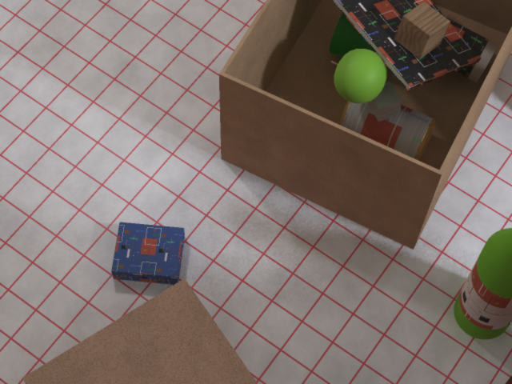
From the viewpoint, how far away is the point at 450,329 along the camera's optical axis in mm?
1382

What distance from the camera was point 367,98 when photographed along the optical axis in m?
1.38

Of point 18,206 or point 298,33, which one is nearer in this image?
point 18,206

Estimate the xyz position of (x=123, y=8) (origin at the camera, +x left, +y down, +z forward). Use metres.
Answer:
(0.204, -0.283, 1.608)

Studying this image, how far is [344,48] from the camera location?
59.70 inches

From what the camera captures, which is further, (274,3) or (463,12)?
(463,12)

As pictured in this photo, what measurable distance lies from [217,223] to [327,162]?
0.20 m

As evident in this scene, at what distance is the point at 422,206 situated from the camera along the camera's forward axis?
1.32 metres

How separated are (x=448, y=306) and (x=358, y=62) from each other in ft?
1.14

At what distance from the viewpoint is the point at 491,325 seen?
4.353ft

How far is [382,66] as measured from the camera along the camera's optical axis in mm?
1373

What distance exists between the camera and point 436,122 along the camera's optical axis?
1522 millimetres

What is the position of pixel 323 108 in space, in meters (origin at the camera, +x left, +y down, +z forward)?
(-0.099, -0.122, 1.530)

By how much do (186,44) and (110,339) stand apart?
49.6cm

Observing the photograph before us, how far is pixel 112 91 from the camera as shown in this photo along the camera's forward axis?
60.63 inches

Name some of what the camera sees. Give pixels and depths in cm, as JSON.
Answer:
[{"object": "cube", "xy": [386, 103], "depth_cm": 141.5}]

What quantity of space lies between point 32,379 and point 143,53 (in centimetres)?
53.6

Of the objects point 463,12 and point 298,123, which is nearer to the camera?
point 298,123
